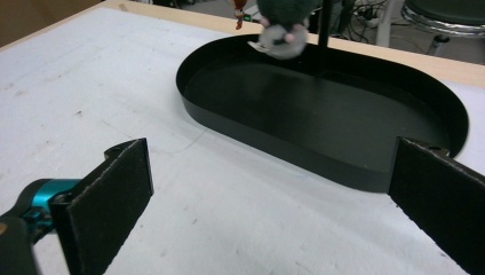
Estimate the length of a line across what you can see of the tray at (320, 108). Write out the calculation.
Actual size ≈ 28.7 cm
Opposite edges: (176, 75), (462, 147)
Apparent size = √((462 - 176)² + (147 - 75)²) = 295 px
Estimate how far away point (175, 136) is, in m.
0.27
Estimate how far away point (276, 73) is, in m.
0.32
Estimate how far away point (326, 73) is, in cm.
31.0
